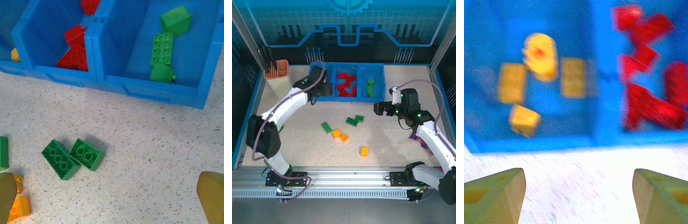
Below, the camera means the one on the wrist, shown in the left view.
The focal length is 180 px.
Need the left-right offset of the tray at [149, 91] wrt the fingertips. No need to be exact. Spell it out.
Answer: Six centimetres to the right
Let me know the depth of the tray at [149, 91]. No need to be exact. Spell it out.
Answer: Twenty-five centimetres
